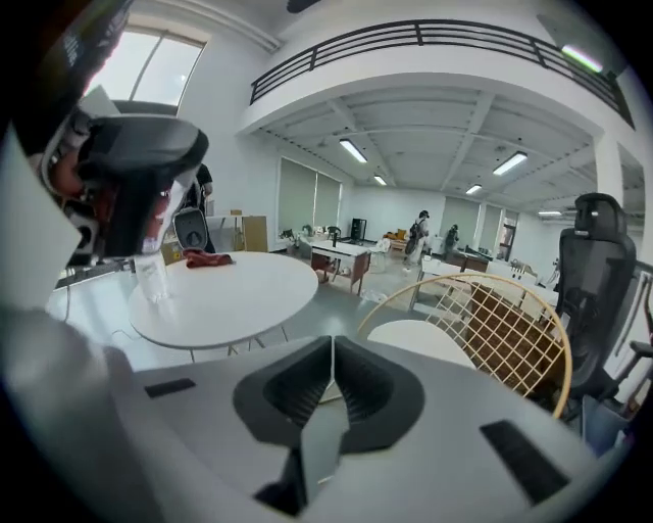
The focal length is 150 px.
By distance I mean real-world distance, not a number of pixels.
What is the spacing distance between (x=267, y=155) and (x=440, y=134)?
3599mm

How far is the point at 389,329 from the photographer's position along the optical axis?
1.529ft

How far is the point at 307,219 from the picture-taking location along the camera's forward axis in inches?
194.09

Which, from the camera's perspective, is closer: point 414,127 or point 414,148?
point 414,127

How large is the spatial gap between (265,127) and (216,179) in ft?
4.929

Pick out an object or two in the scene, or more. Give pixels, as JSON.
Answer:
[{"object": "cushion", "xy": [422, 338]}]

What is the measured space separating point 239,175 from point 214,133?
94.5 cm

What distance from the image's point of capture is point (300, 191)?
431.7 centimetres

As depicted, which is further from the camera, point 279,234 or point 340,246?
point 279,234

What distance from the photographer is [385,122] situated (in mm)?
2099

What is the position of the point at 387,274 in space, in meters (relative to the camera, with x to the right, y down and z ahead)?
(1.265, 0.332, 3.299)

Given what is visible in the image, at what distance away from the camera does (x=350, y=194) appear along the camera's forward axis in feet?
18.958

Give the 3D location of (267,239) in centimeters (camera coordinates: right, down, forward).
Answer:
(-155.1, -49.2, 367.6)

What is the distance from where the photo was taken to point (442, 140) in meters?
2.150

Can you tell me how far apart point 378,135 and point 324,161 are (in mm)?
2553

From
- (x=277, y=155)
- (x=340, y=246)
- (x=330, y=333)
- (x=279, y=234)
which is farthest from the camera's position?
(x=279, y=234)

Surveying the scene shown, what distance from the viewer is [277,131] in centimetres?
271.0

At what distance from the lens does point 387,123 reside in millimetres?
2115
